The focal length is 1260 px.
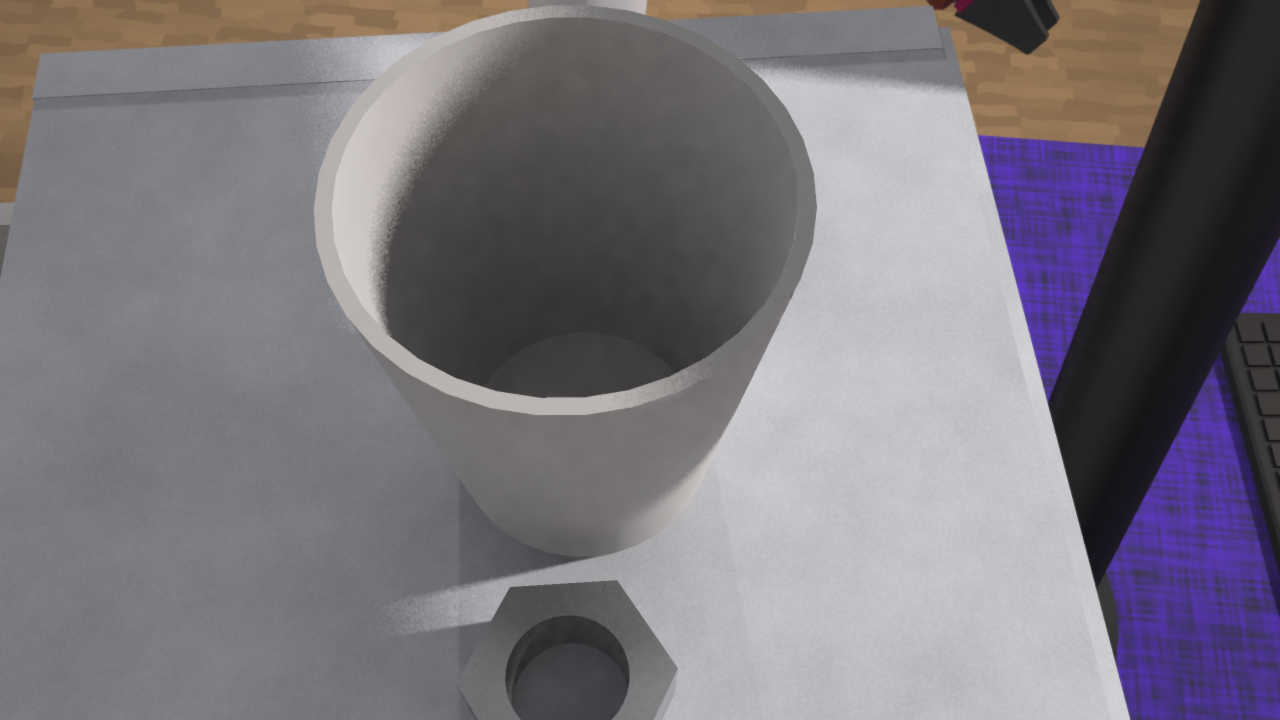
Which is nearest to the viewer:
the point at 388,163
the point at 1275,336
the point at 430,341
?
the point at 388,163

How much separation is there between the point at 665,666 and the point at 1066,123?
194.0 cm

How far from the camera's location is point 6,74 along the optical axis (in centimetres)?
204.9

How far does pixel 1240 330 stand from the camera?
0.885m

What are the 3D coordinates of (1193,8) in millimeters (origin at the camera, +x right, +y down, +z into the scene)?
(937, -595, 2139)

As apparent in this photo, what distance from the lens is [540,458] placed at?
216mm

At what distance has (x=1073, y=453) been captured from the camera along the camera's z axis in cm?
47.7

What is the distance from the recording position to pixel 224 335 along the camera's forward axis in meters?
0.313

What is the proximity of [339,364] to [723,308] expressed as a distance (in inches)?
3.99

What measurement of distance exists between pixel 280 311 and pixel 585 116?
4.25 inches

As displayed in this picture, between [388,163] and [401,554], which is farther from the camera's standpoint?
[401,554]

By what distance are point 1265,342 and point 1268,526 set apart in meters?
0.136

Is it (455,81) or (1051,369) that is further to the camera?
(1051,369)

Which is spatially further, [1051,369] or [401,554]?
[1051,369]

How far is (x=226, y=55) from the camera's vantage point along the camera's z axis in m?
0.356

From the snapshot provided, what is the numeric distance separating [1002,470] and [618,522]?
97 mm

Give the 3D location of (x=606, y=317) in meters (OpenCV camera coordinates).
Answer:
(-0.008, -0.010, 0.304)

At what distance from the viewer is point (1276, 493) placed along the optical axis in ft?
2.720

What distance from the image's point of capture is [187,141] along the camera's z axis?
34.2cm

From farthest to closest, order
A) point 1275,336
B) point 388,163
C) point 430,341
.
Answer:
point 1275,336 → point 430,341 → point 388,163

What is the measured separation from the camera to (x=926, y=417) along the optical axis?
30.4cm

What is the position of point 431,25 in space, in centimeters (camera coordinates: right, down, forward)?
(-34.8, -55.8, 210.7)

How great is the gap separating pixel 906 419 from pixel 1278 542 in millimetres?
628
